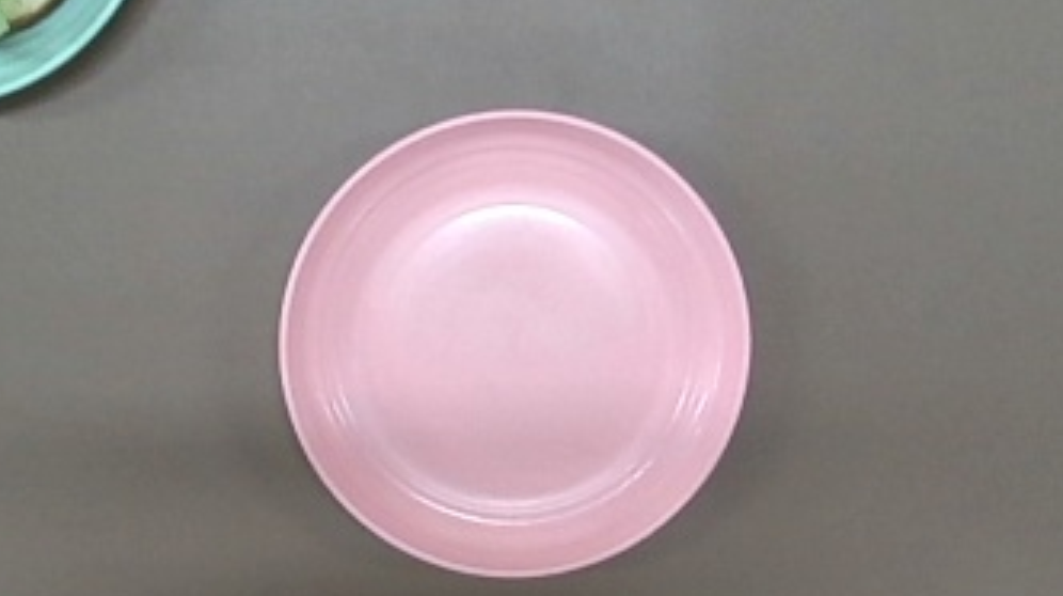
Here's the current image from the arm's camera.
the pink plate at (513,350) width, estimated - 0.198 m
